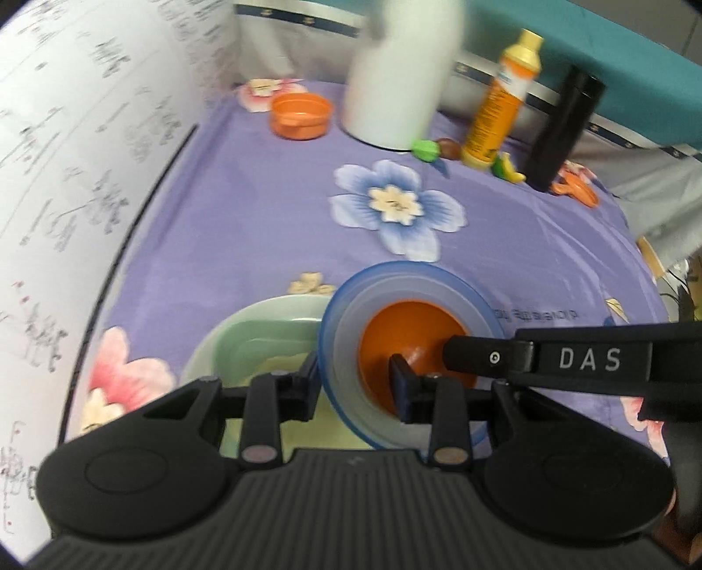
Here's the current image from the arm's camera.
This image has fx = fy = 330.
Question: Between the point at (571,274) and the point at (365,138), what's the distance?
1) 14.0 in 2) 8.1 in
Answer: 1)

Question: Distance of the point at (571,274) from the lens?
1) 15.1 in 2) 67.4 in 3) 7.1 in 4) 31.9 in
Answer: 1)

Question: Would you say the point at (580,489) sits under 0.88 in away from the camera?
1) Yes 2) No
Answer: 2)

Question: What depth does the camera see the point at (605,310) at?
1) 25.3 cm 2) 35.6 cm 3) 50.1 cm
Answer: 2)

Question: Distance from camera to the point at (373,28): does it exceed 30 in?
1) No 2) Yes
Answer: 1)

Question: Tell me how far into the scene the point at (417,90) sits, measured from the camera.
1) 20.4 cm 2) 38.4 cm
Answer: 2)

